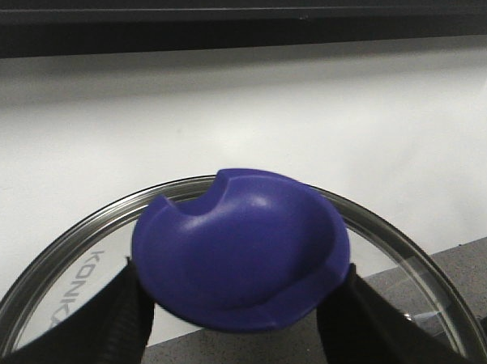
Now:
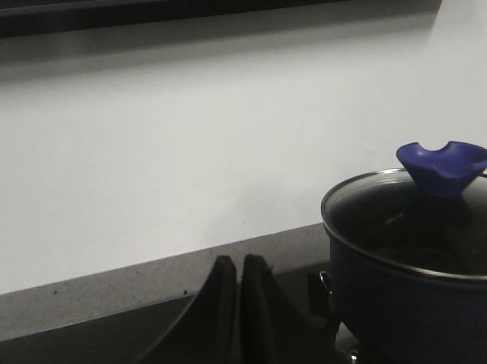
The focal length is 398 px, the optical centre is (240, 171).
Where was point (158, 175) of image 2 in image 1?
hidden
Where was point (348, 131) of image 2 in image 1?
[379, 184]
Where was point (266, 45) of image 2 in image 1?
[309, 78]
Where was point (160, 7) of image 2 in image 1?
[197, 31]
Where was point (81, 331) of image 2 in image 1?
out of view
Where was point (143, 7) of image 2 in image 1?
[168, 29]
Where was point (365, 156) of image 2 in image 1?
[392, 211]
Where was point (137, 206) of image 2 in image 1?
hidden
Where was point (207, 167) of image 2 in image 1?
hidden
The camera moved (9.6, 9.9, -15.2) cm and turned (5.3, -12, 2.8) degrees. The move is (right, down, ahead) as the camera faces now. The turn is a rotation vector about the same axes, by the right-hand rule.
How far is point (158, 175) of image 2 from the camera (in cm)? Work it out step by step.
Match in image 1: hidden, so can't triangulate
Depth by eye: about 50.7 cm
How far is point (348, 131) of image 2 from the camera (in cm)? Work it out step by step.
Match in image 1: (379, 184)
Lens distortion: small
Without the rotation = (379, 184) rotated by (-5.3, 12, -2.8) degrees = (484, 215)
Parallax in x = 484 - 348 = 136 px
Pixels from centre = 484 - 240 = 244 px
Depth = (focal length * move right - pixels from centre * move ahead) / parallax = (398 * 9.6 - 244 * (-15.2)) / 136 = (3820.8 - (-3708.8)) / 136 = 7529.6 / 136 = 55.4 cm
